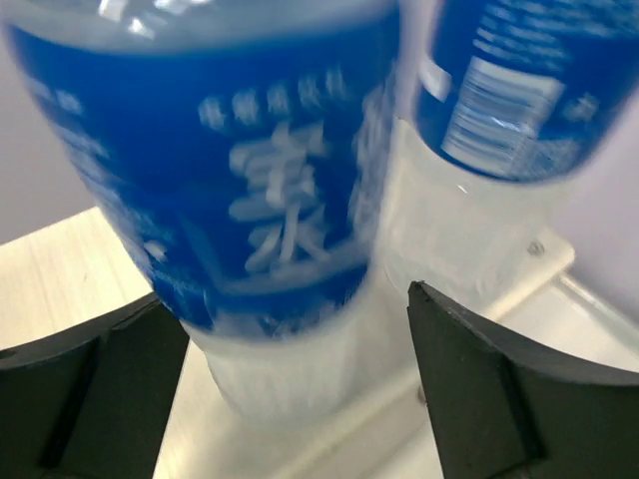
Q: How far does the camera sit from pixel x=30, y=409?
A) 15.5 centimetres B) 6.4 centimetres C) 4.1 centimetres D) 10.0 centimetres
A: B) 6.4 centimetres
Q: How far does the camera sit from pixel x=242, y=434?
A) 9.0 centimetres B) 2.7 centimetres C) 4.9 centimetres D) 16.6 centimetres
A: D) 16.6 centimetres
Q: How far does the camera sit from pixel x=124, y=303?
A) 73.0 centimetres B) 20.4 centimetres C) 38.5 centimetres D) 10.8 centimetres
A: B) 20.4 centimetres
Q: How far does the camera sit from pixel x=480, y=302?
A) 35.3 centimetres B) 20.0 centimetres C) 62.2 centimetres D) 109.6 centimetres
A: B) 20.0 centimetres
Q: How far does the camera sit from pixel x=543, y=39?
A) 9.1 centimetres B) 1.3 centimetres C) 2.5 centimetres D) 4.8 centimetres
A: A) 9.1 centimetres
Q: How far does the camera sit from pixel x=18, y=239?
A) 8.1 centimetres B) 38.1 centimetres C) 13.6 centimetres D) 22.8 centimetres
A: D) 22.8 centimetres
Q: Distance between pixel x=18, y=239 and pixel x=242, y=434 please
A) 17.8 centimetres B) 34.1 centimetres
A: A) 17.8 centimetres
